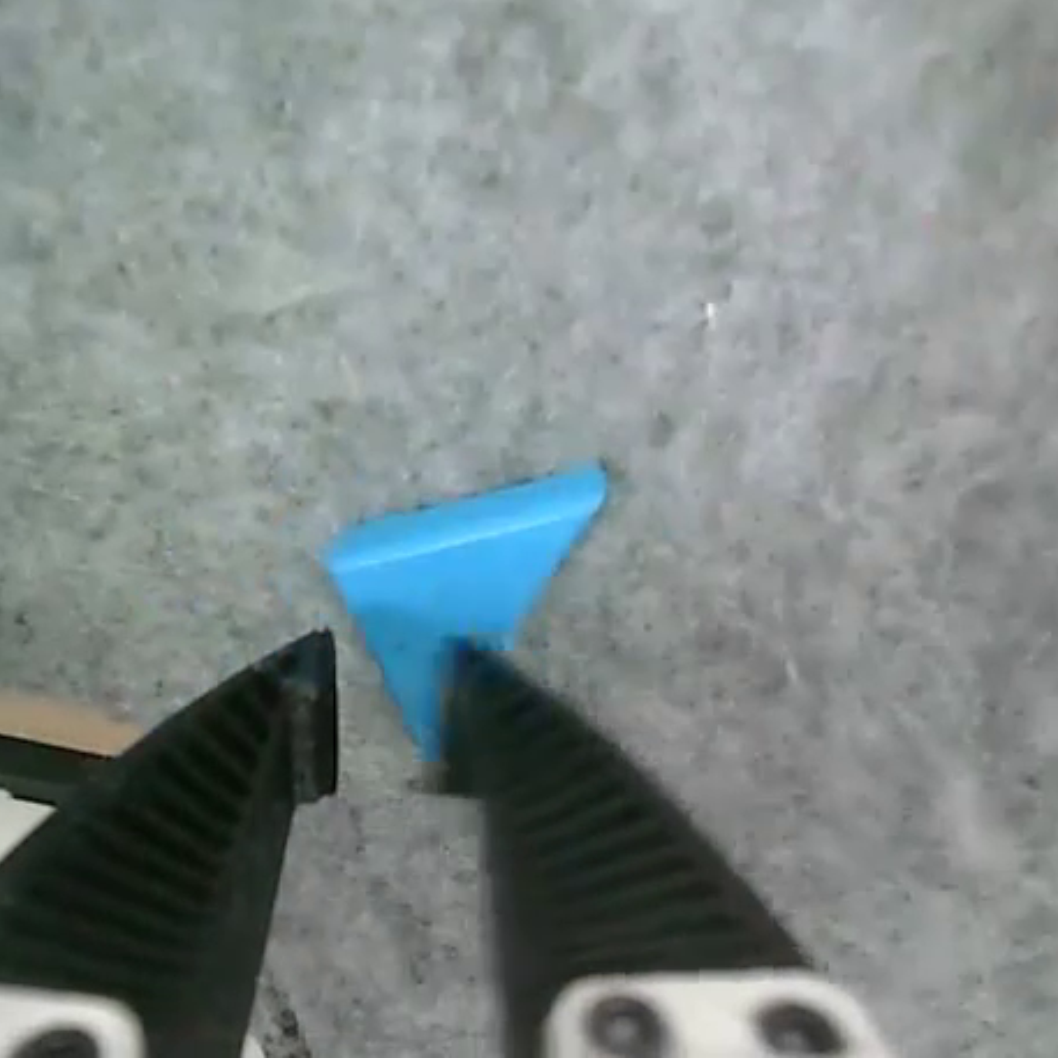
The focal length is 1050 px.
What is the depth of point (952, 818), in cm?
15.2
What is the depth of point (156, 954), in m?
0.081
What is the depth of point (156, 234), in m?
0.117
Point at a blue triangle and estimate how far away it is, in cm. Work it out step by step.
Pixel: (464, 568)
Opposite edges: (368, 519), (522, 618)
Span in pixels = √((522 - 368)² + (618 - 519)²) = 183 px
Physical span ≈ 2.3 cm
Distance = focal length · physical span / span in pixels = 1050 · 2.3 / 183 = 13.2 cm
